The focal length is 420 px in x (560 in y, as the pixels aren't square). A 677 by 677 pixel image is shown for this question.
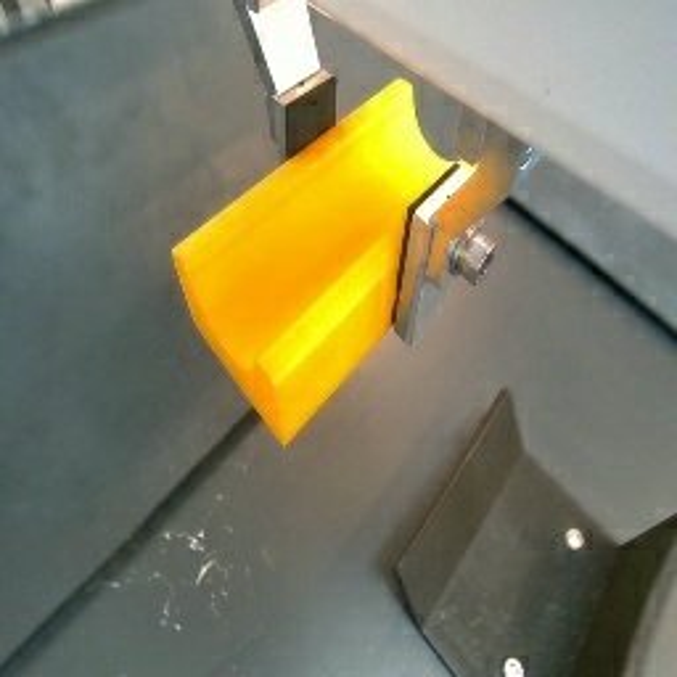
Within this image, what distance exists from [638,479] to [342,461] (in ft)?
0.687

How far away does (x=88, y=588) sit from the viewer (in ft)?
0.778

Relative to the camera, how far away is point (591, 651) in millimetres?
220

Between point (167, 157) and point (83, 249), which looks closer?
point (83, 249)

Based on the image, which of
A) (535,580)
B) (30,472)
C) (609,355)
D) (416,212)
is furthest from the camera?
(609,355)

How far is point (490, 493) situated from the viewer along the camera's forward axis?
26.5cm

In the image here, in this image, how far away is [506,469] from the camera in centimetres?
27.4

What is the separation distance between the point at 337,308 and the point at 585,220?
0.354m

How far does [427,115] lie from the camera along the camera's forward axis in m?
0.378

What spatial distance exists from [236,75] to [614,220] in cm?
32.9

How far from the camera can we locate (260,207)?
0.429ft

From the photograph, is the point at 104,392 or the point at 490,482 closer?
the point at 104,392

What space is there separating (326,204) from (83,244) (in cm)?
16.8

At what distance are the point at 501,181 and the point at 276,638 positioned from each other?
0.217m

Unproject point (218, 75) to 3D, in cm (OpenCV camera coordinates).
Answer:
(-7.4, -13.2, 27.1)

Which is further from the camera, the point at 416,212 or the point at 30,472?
the point at 30,472

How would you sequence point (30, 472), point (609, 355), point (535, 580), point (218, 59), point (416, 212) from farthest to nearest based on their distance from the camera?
point (609, 355)
point (218, 59)
point (535, 580)
point (30, 472)
point (416, 212)

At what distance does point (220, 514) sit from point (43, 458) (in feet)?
0.328

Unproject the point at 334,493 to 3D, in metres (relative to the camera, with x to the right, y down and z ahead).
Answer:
(0.003, 0.075, 0.272)

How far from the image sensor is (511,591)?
0.245 meters

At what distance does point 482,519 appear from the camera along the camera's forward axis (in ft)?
0.858

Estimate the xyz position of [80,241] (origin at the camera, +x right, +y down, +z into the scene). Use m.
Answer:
(-0.139, -0.041, 0.228)

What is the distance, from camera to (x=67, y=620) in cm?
22.9
